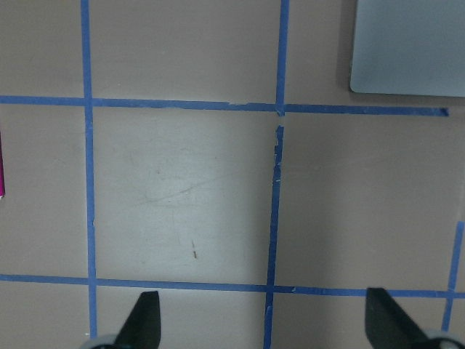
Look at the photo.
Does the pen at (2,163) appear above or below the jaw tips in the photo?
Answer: Above
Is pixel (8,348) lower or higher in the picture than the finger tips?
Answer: Lower
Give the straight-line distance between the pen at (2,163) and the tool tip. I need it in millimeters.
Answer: Approximately 421 mm
